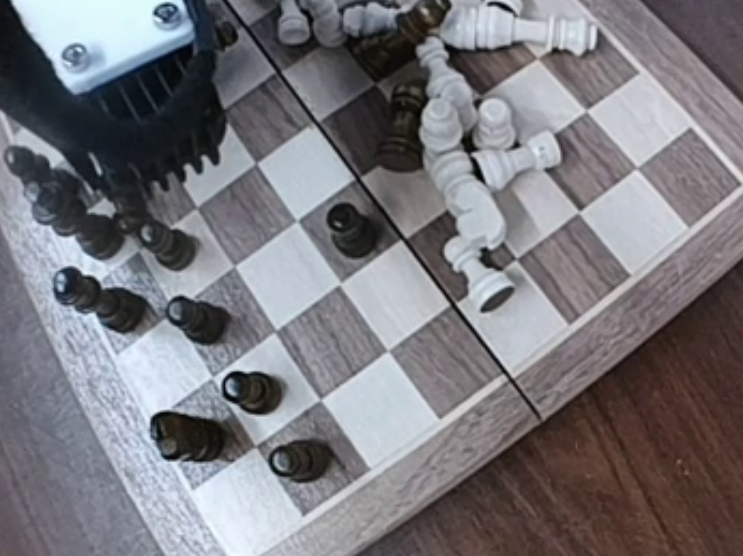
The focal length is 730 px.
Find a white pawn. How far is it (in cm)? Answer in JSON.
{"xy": [492, 286], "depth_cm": 24.6}
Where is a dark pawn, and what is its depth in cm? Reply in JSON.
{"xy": [196, 318], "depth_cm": 25.1}
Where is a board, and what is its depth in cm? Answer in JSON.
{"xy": [415, 383], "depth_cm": 25.2}
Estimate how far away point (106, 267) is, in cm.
27.5
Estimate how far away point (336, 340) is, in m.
0.26
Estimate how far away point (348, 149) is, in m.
0.28
